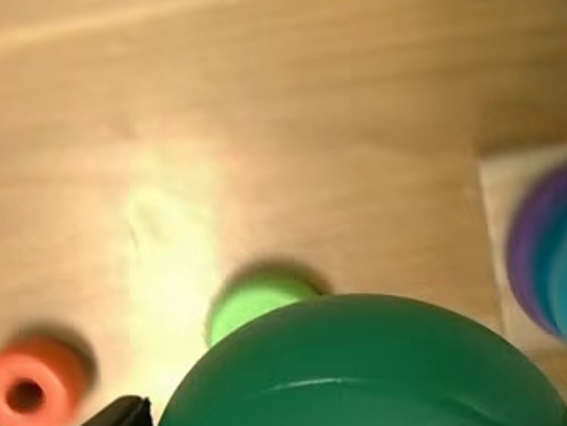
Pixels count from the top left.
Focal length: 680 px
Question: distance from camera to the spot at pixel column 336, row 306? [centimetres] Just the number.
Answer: 8.6

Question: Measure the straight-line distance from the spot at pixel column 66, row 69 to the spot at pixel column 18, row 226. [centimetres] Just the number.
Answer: 7.2

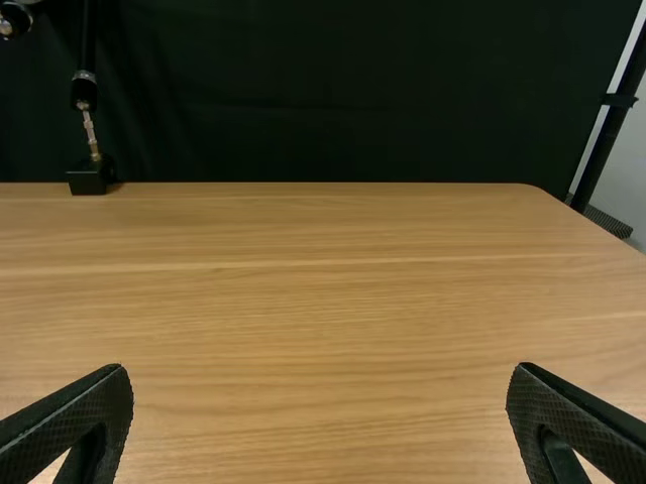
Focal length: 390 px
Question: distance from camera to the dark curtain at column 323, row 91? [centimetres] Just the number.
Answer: 66.3

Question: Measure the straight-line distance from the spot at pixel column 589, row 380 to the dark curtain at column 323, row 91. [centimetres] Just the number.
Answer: 55.2

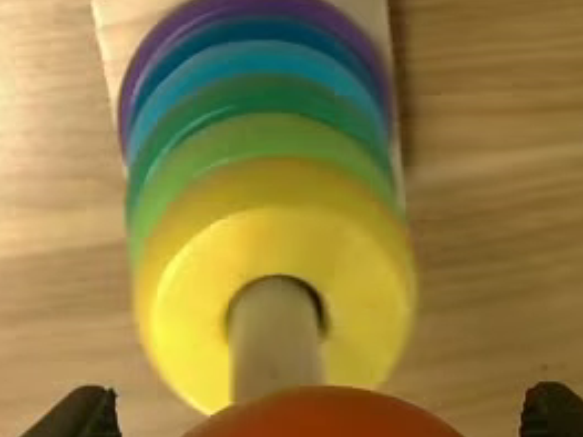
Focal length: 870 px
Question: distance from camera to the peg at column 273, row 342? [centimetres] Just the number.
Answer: 13.3

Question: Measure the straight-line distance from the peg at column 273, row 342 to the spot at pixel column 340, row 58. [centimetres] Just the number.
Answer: 10.0

